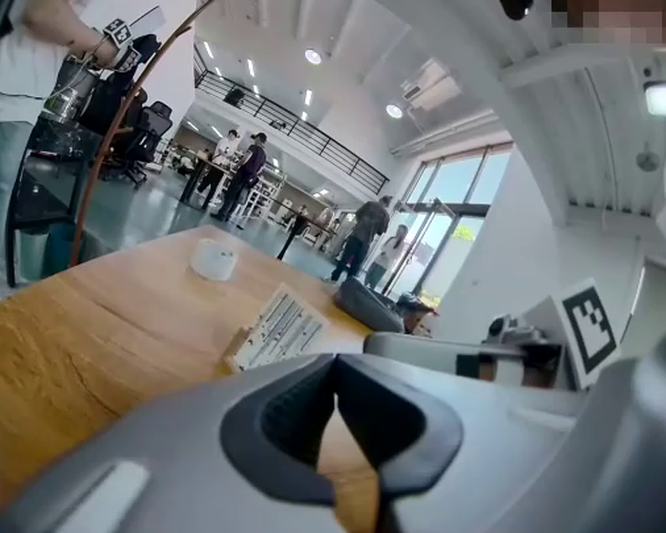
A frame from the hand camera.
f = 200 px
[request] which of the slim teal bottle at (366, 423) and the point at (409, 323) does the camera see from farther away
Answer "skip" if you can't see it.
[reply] skip
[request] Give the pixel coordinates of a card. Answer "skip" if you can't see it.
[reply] (279, 325)
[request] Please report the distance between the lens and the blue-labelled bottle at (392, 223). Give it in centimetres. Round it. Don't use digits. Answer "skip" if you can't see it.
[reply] skip
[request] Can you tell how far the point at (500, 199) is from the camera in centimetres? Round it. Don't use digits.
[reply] two hundred fifty-six centimetres
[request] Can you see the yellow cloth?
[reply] no
